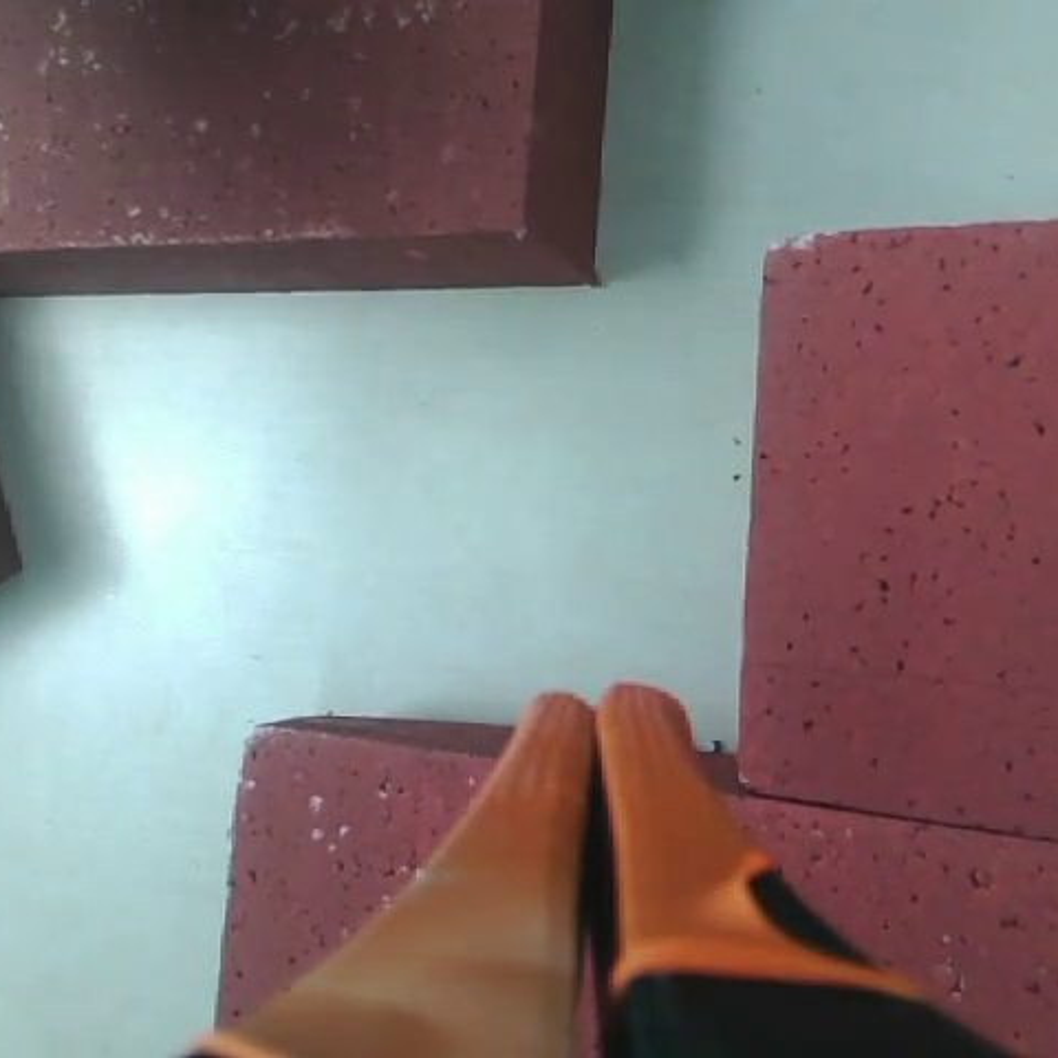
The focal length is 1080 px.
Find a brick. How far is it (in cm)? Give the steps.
Position in the image: (1032, 578)
Edge pixels: (1027, 225), (1027, 834)
Span in the image = 834 − 225 = 609 px
Actual span ≈ 11.7 cm
Depth = focal length × actual span / span in the image = 1080 × 11.7 / 609 = 20.7 cm
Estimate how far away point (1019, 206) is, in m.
0.27
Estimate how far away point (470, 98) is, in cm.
27.0
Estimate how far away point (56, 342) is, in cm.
37.2
